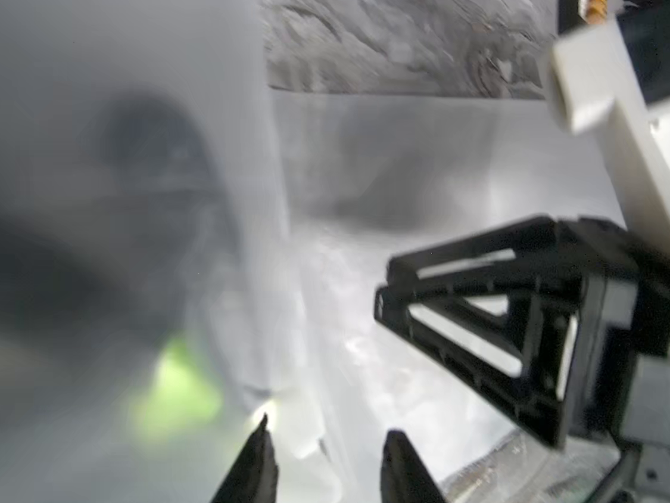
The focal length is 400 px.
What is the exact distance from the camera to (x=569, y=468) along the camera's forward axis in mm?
399

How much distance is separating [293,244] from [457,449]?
7.74 inches

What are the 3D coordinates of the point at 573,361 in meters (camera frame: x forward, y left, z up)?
(0.147, -0.085, -0.036)

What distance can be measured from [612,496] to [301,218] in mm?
471

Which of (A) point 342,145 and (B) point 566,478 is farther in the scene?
(B) point 566,478

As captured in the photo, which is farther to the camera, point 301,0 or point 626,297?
point 301,0

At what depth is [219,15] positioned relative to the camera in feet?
0.632

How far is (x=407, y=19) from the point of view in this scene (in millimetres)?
271

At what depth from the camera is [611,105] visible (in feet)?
0.453

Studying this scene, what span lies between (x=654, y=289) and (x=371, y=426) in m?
0.168

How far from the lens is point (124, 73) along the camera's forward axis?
0.168 metres

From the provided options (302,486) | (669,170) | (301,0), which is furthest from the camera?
(301,0)

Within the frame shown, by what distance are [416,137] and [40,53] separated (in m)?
0.213

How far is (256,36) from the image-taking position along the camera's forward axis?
0.669 ft

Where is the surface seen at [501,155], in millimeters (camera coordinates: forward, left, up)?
(335, -140, 77)

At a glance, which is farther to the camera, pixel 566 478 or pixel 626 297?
pixel 566 478

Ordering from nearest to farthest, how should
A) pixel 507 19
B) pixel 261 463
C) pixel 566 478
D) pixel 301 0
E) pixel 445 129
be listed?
1. pixel 261 463
2. pixel 301 0
3. pixel 445 129
4. pixel 507 19
5. pixel 566 478

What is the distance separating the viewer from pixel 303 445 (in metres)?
0.195

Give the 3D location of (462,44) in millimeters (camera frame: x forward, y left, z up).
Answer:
(307, -99, 153)

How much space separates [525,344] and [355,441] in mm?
126

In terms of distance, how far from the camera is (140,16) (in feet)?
0.563

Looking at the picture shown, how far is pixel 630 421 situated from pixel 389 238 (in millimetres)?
151

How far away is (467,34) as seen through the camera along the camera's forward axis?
31.2 centimetres
